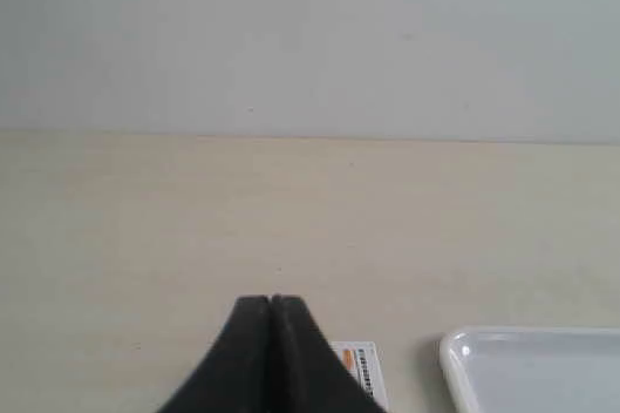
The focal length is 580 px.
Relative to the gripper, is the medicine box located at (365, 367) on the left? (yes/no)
No
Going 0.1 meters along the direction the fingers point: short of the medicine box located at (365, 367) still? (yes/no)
Yes
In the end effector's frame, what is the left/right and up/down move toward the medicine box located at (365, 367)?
Right: 0.061 meters, down: 0.174 meters
